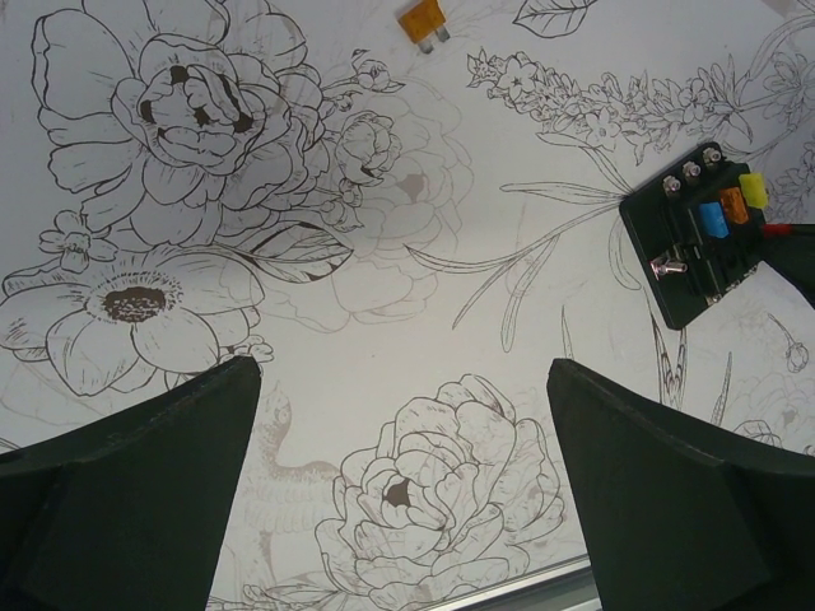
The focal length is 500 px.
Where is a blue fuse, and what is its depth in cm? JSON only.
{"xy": [715, 223], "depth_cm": 25.4}
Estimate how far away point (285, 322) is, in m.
0.22
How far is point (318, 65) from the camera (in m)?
0.21
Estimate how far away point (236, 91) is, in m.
0.20
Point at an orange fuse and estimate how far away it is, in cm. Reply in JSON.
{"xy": [423, 19], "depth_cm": 21.7}
